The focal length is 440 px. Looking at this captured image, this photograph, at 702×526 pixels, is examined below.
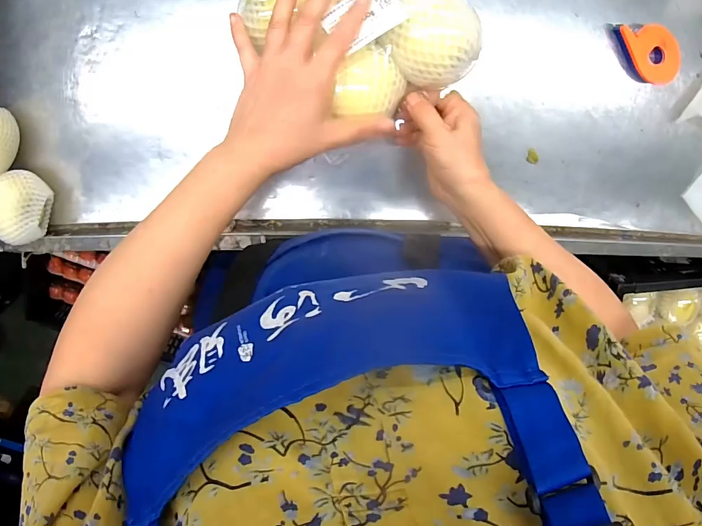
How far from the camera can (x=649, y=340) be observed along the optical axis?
0.267 m

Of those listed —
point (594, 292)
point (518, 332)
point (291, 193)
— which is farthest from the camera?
point (291, 193)

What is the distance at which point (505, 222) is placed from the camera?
0.349 m

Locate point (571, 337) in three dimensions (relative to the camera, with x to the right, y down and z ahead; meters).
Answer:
(0.143, 0.048, 0.256)

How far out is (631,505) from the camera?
0.447 feet

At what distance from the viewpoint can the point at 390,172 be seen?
45.0 centimetres

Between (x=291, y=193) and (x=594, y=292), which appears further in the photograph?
(x=291, y=193)

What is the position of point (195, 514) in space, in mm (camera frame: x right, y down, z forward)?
(-69, 106, 155)

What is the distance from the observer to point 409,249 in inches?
13.83

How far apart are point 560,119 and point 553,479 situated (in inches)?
16.00

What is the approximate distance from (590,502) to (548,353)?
101 mm

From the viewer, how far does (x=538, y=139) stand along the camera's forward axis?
0.440 metres

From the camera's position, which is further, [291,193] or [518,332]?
[291,193]

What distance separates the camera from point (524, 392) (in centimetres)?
17.3

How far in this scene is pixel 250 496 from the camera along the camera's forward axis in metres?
0.163

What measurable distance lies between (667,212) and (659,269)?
148 mm

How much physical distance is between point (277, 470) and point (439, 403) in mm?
78

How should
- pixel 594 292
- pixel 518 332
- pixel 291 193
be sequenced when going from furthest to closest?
pixel 291 193
pixel 594 292
pixel 518 332

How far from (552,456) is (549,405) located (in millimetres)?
25

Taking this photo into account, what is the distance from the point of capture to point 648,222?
0.477 meters

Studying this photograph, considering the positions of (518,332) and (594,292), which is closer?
(518,332)

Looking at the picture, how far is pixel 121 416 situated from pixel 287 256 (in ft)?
0.593

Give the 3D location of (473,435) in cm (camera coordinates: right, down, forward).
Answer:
(5.2, 7.5, 17.2)
